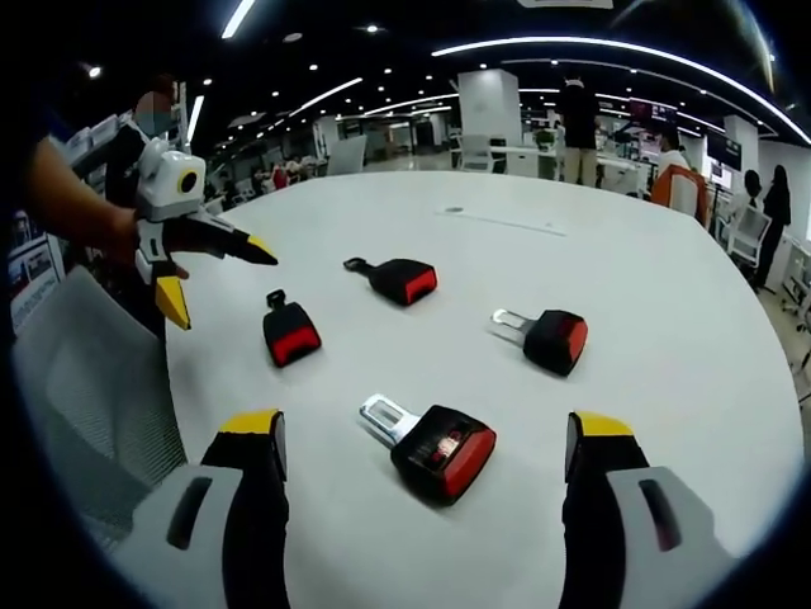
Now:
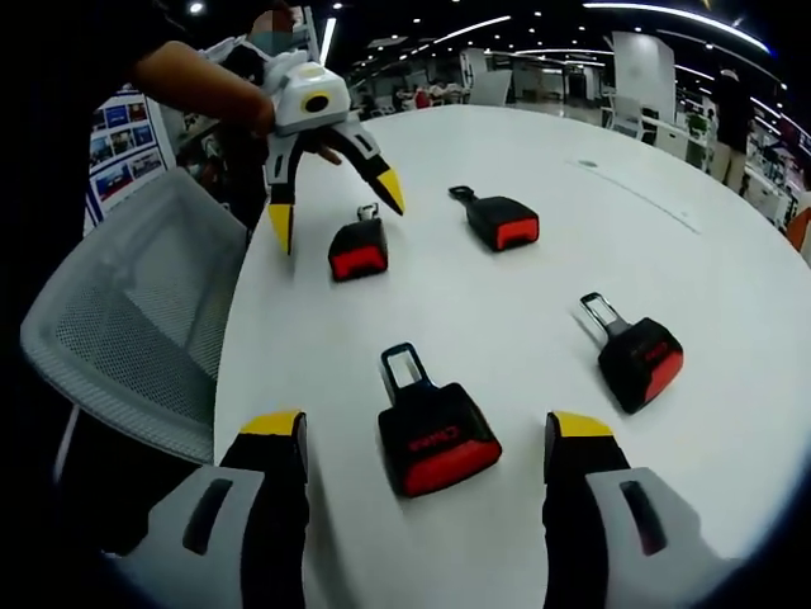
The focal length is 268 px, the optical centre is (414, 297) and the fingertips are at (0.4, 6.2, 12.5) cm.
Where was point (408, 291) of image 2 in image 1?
[346, 358]
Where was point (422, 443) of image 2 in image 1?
[440, 453]
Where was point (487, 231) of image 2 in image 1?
[395, 291]
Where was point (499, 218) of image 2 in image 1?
[405, 277]
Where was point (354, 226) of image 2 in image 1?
[274, 314]
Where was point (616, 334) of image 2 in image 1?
[528, 330]
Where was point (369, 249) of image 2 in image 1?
[302, 330]
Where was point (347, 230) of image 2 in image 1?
[271, 318]
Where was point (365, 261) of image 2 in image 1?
[301, 343]
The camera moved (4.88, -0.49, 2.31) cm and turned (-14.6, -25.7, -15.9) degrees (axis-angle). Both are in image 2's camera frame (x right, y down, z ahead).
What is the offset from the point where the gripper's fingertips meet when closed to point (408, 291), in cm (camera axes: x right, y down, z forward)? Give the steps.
Same point in image 1: (346, 358)
Lens distortion: small
Without the rotation = (346, 358) rotated by (14.6, 25.7, 15.9) degrees = (463, 284)
Shift in x = 463 − 408 = 55 px
Pixels from centre = 463 − 414 = 49 px
Depth = (focal length × move right − pixels from centre × move ahead) / shift = (268 × 4.88 − 49 × 2.31) / 55 = (1307.84 − 113.19) / 55 = 1194.65 / 55 = 21.7 cm
Right of the camera = (x − centre x) × depth / focal length = (408 − 414) × 21.7 / 268 = -0.5 cm
Down from the camera = (y − centre y) × depth / focal length = (291 − 297) × 21.7 / 268 = -0.5 cm
Offset = (right, down, depth) − fingertips = (-0.5, -0.5, 21.7) − (0.4, 6.2, 12.5) = (-0.9, -6.7, 9.2) cm
If I closed now, would that point be between the fingertips? no
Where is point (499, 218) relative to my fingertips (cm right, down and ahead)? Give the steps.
Same point in image 1: (405, 277)
Lens distortion: too large to triangulate
Depth ≈ 22.5 cm
Right of the camera ≈ 7.6 cm
Down from the camera ≈ -7.1 cm
Offset = (right, down, depth) − fingertips = (7.6, -7.1, 22.5) − (0.4, 6.2, 12.5) = (7.2, -13.3, 10.0) cm
If I closed now, would that point be between the fingertips? no
